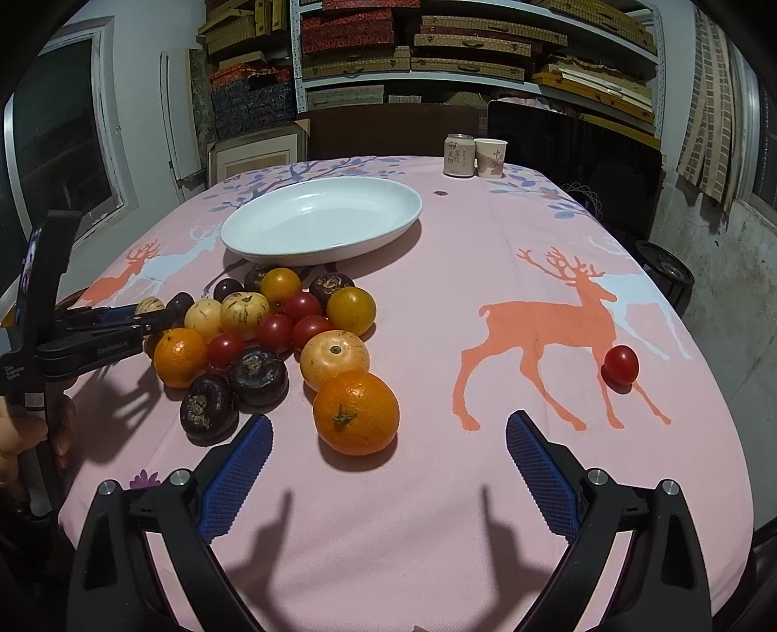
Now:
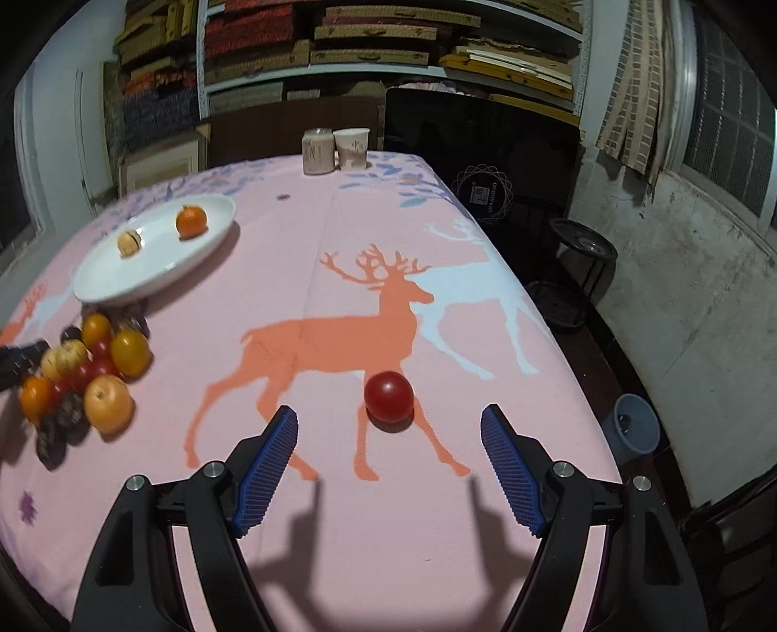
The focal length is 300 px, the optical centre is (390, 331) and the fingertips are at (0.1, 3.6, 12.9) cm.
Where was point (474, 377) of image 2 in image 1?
[658, 357]
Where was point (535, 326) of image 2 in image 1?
[683, 326]
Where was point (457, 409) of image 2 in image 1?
[654, 379]
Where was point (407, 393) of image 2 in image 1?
[636, 363]
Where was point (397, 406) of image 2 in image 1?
[632, 370]
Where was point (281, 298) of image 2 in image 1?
[499, 282]
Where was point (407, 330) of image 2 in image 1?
[607, 320]
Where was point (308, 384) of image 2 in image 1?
[555, 354]
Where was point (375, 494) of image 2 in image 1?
[626, 438]
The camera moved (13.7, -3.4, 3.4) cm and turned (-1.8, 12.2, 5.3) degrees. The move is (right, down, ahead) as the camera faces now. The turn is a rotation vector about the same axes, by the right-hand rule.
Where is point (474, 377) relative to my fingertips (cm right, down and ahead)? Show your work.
Match in image 1: (658, 357)
Lens distortion: too large to triangulate
Estimated depth ~ 19.7 cm
Right of the camera ~ 5.7 cm
Down from the camera ~ 3.1 cm
From the fingertips = (right, down, depth) - fingertips = (5.7, 3.1, 19.7) - (0.1, 3.6, 12.9) = (5.6, -0.5, 6.8) cm
Between the fingers? no
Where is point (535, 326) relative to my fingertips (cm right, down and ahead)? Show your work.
Match in image 1: (683, 326)
Lens distortion: too large to triangulate
Estimated depth ~ 22.7 cm
Right of the camera ~ 12.0 cm
Down from the camera ~ -0.4 cm
From the fingertips = (right, down, depth) - fingertips = (12.0, -0.4, 22.7) - (0.1, 3.6, 12.9) = (11.9, -4.0, 9.8) cm
Between the fingers? no
